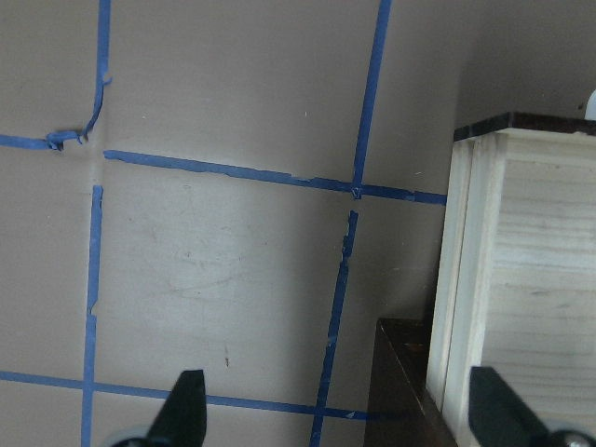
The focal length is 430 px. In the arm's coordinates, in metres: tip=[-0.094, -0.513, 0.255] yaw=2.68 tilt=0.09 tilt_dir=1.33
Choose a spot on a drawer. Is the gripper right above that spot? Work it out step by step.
Drawer: pixel (521, 278)
Spot straight below the gripper: (307, 231)
Offset right in the image ≈ 0.149 m
Offset up in the image ≈ -0.012 m
Image right, in the arm's axes = (cos(yaw), sin(yaw)) = (cos(2.68), sin(2.68)) = (-0.895, 0.445)
Image up, in the arm's axes = (-sin(yaw), cos(yaw)) = (-0.445, -0.895)
Move = offset right × image right + offset up × image up = 0.149 × (-0.895, 0.445) + (-0.012) × (-0.445, -0.895) = (-0.128, 0.077) m
Target = tip + move = (-0.094, -0.513) + (-0.128, 0.077) = (-0.222, -0.436) m
Distance to move = √((-0.128)² + 0.077²) = 0.149 m
Lined up (within 0.02 m)? 0.149 ≥ 0.02, so no
